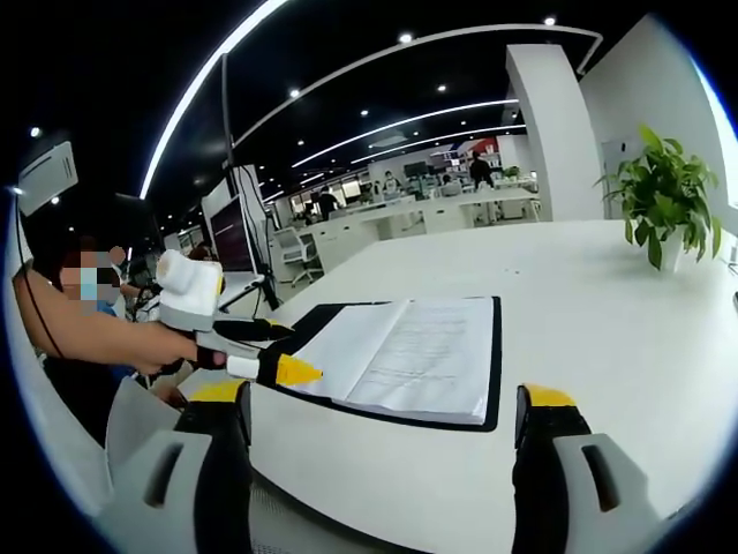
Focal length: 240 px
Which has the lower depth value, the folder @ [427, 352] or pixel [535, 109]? the folder @ [427, 352]
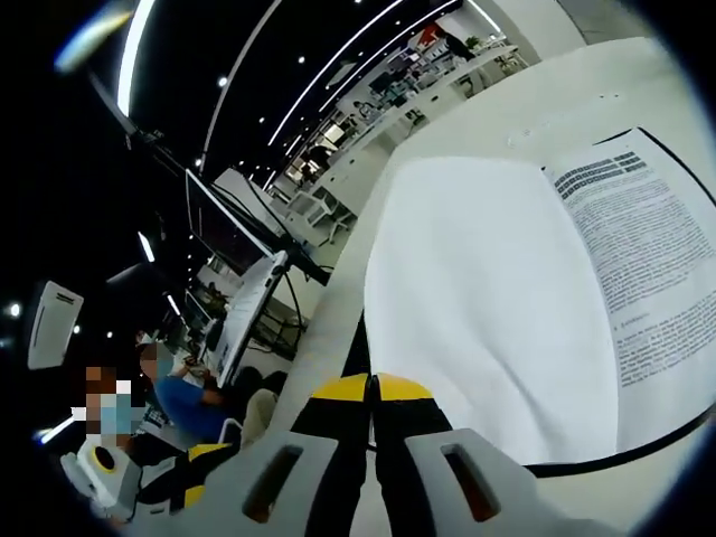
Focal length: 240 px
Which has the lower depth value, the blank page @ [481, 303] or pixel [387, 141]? the blank page @ [481, 303]
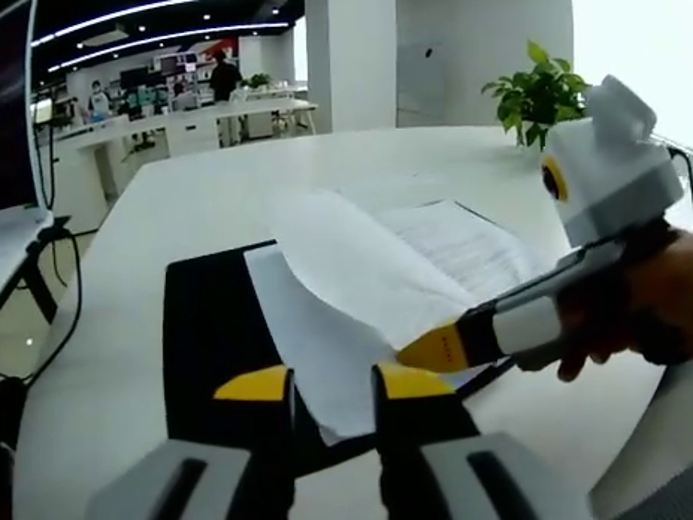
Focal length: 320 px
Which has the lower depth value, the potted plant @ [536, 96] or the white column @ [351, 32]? the potted plant
